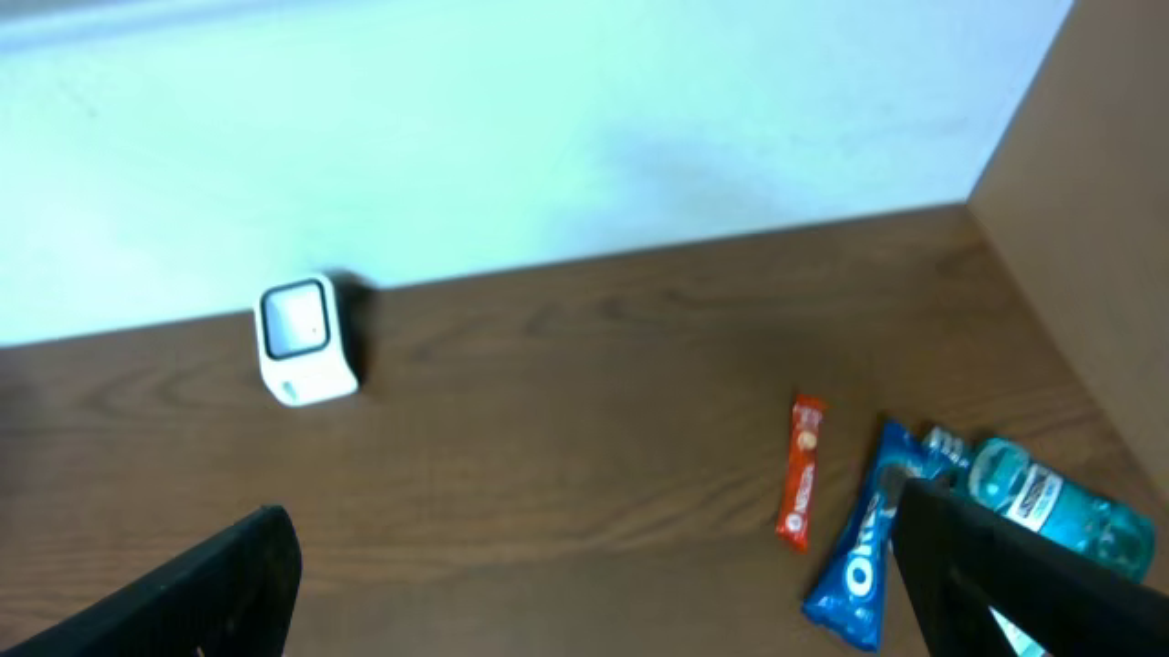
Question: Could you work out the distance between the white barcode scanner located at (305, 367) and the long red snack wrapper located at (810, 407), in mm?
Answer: About 521 mm apart.

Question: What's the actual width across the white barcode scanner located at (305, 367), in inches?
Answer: About 3.7 in, judging by the image.

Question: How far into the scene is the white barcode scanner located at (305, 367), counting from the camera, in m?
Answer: Maybe 0.619 m.

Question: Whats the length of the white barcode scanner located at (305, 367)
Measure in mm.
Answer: Looks like 134 mm.

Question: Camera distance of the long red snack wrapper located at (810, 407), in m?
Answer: Approximately 0.597 m.

